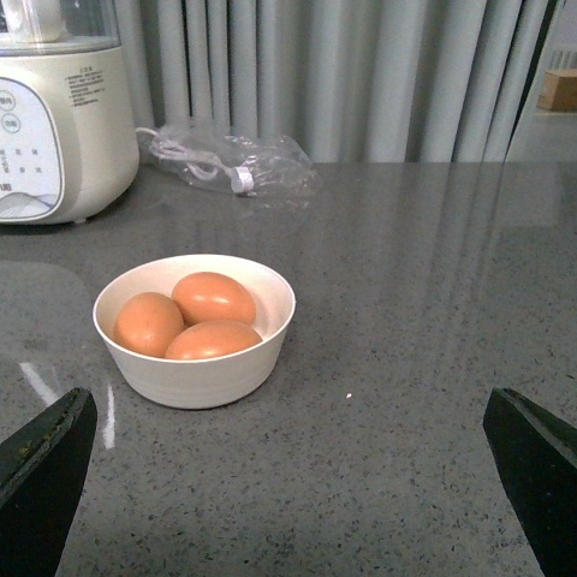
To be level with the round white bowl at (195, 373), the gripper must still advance 0.113 meters.
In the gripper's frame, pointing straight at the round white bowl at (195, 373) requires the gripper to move down.
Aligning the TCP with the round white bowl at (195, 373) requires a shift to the left.
